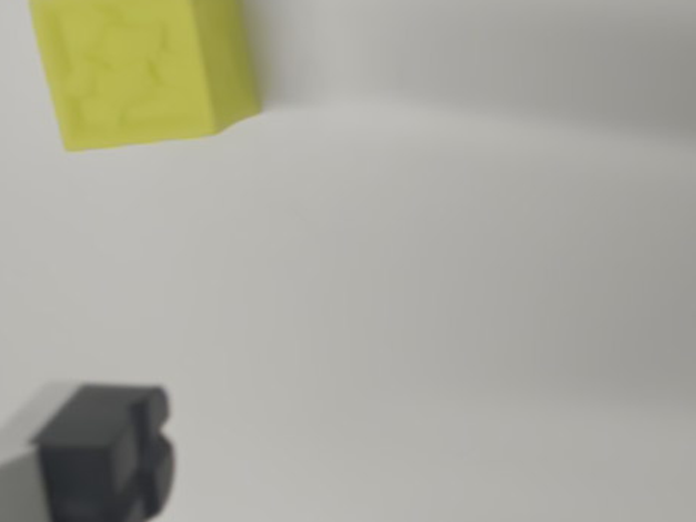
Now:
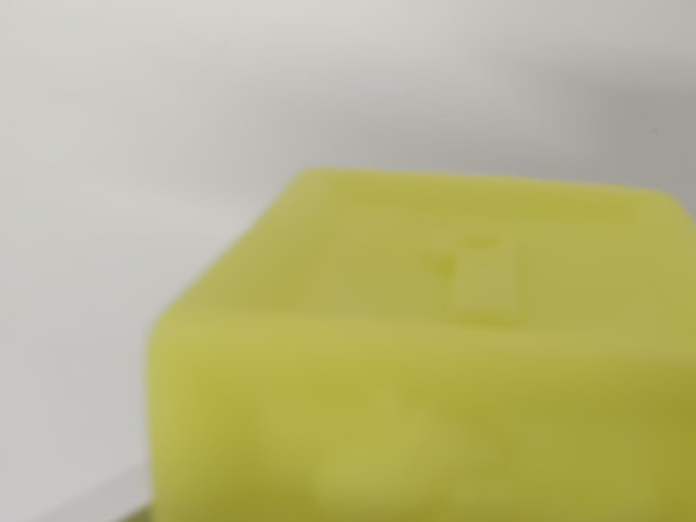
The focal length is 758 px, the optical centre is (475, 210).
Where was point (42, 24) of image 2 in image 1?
out of view
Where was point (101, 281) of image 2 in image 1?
out of view
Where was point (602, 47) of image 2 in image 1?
out of view
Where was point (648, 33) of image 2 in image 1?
out of view
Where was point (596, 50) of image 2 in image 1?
out of view
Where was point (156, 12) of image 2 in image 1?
out of view
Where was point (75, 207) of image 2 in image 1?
out of view
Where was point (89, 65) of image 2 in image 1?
out of view
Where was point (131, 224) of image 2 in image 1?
out of view
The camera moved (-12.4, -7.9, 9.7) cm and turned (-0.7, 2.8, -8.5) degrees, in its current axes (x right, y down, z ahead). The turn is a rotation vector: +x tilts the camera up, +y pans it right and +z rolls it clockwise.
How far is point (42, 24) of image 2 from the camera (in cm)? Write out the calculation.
Match in image 1: out of view, so can't triangulate
Depth by eye ≈ 19.4 cm
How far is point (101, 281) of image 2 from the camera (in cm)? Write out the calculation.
Match in image 1: out of view, so can't triangulate
Depth by eye ≈ 21.3 cm
